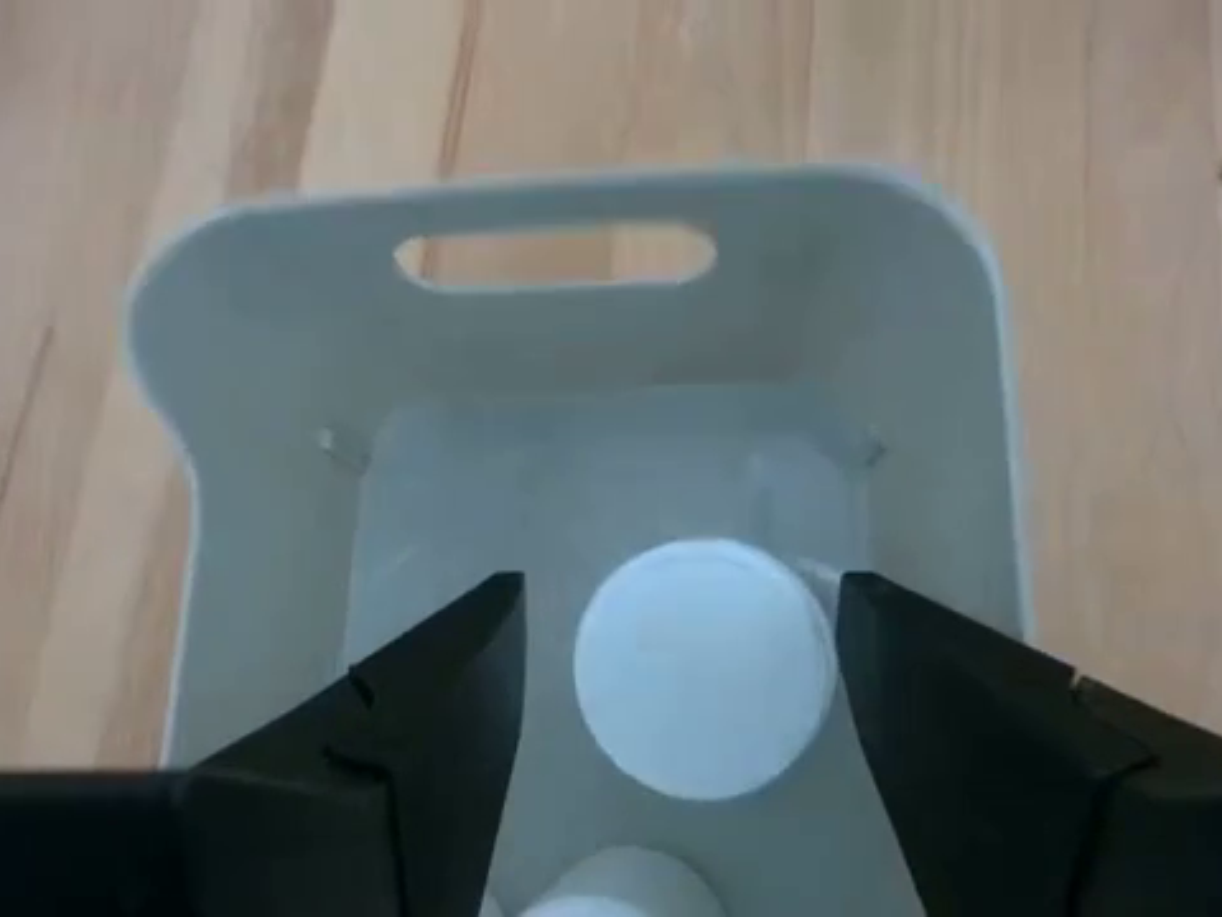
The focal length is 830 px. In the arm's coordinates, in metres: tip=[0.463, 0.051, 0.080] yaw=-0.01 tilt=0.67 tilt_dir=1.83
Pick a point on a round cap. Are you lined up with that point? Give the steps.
Round cap: pixel (706, 671)
Spot straight below the gripper: (679, 602)
Offset right in the image ~ 0.003 m
Offset up in the image ~ -0.008 m
Image right, in the arm's axes = (cos(yaw), sin(yaw)) = (cos(-0.01), sin(-0.01)) = (1.000, -0.010)
Image up, in the arm's axes = (-sin(yaw), cos(yaw)) = (0.010, 1.000)
Move = offset right * image right + offset up * image up = 0.003 * (1.000, -0.010) + (-0.008) * (0.010, 1.000) = (0.003, -0.008) m
New position = tip + move = (0.463, 0.051) + (0.003, -0.008) = (0.466, 0.043) m
Length of the move = sqrt(0.003**2 + (-0.008)**2) = 0.009 m
Lined up (within 0.02 m)? 0.009 < 0.02, so yes
